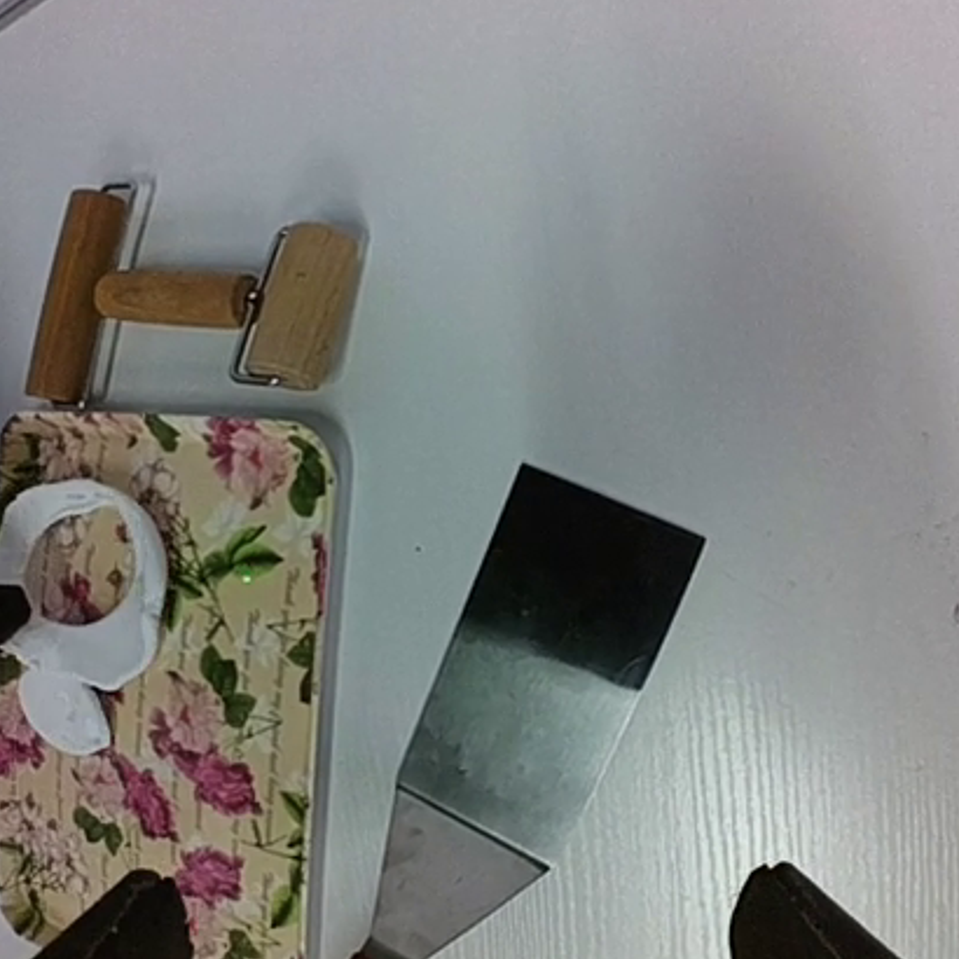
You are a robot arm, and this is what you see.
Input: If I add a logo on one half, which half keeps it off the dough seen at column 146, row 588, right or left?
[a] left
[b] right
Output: [b] right
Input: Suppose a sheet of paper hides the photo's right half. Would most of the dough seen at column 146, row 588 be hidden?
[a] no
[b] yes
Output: [a] no
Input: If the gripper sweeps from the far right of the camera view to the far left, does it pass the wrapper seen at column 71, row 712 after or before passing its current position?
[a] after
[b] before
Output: [a] after
